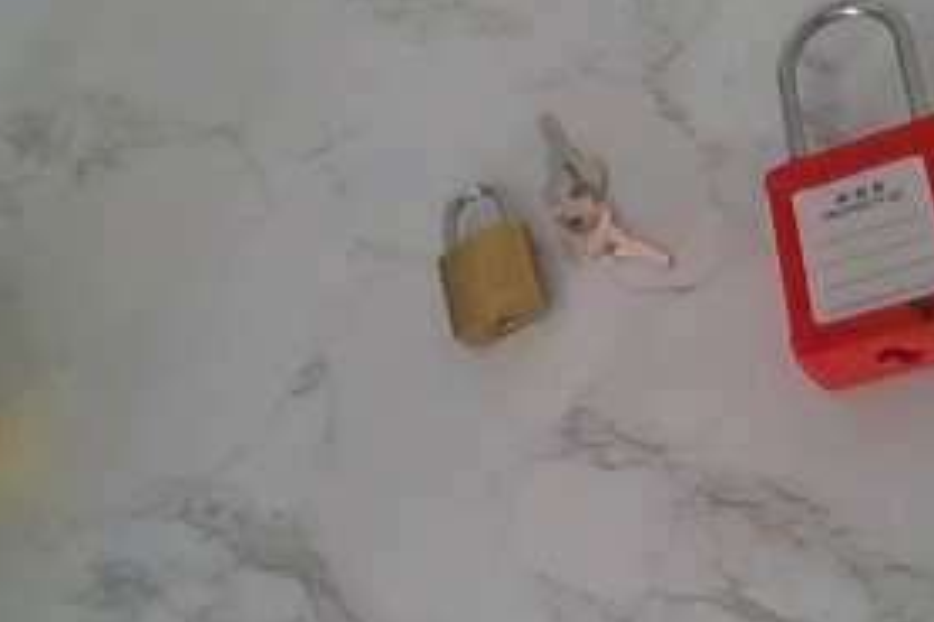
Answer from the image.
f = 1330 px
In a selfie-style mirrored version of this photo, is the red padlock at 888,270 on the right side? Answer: No.
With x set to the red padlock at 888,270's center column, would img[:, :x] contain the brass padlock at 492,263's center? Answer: Yes.
